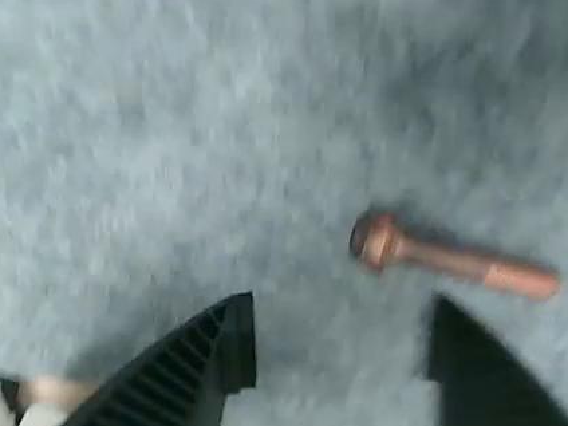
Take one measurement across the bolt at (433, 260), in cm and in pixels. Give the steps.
True size ~ 7.2 cm
Edges: (351, 232), (544, 299)
Apparent size = sqrt((544 - 351)**2 + (299 - 232)**2) = 204 px
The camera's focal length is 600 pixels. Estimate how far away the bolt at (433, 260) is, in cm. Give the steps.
Depth = focal length * true size / apparent size = 600 * 7.2 / 204 = 21.2 cm
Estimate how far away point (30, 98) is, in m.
0.178
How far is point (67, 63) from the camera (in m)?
0.175
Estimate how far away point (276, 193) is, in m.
0.194
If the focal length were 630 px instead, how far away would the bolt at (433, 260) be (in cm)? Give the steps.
Depth = focal length * true size / apparent size = 630 * 7.2 / 204 = 22.2 cm
